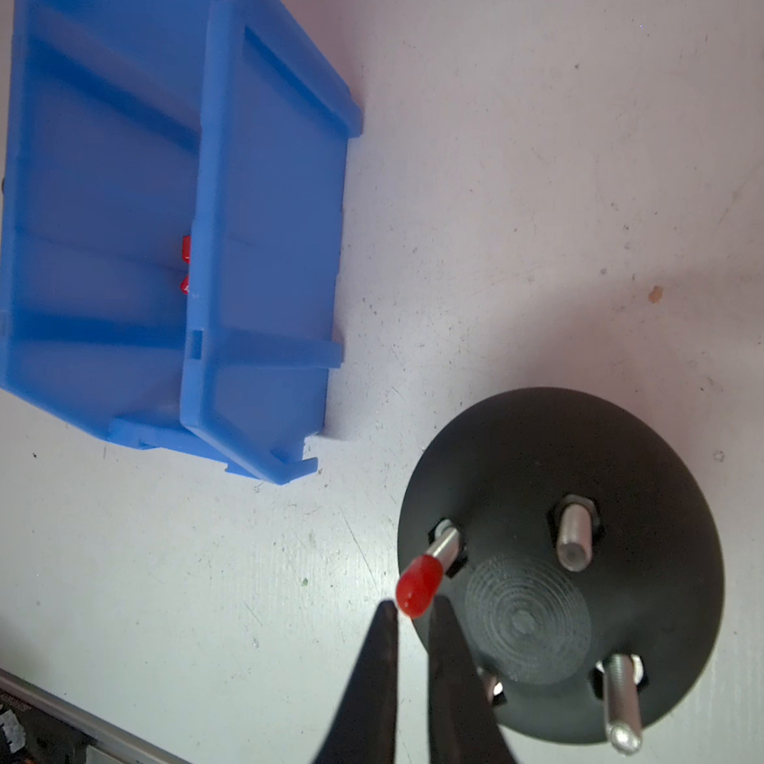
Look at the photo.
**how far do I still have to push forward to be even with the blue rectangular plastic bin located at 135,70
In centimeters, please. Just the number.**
25.0

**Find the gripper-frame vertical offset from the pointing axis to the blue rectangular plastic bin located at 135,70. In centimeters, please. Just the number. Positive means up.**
12.2

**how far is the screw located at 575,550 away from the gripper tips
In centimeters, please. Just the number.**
4.0

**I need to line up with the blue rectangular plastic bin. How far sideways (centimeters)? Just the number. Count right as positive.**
-17.4

